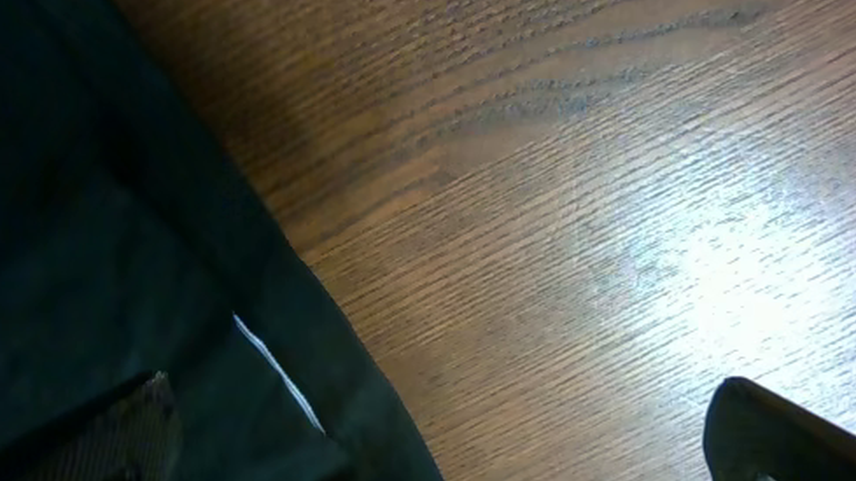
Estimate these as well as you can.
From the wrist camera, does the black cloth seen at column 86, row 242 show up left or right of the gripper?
left
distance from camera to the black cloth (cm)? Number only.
15.5
